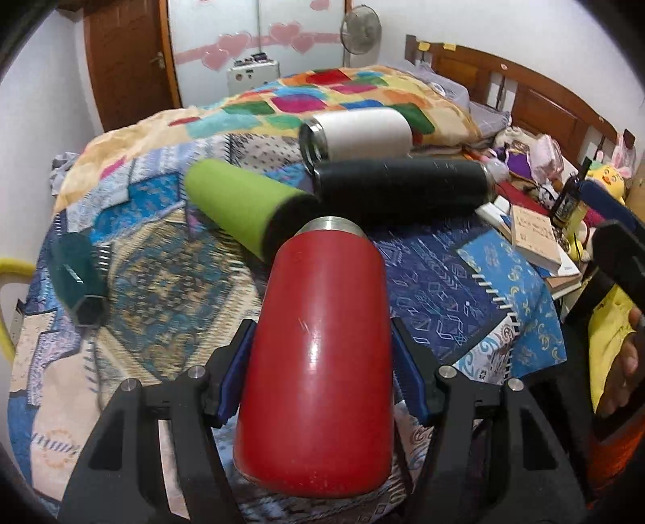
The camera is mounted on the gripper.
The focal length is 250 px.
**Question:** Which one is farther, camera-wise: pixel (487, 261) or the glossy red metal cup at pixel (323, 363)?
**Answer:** Farther: pixel (487, 261)

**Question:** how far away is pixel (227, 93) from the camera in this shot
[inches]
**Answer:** The depth is 61.5 in.

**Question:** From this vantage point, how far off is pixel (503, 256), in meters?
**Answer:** That's 0.215 m.

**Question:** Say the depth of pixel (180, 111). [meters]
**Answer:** Roughly 0.762 m.

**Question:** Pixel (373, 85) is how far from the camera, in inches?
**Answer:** The camera is 31.4 in from pixel (373, 85).

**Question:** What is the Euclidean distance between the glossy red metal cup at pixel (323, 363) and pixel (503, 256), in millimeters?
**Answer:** Roughly 242 mm in a straight line.

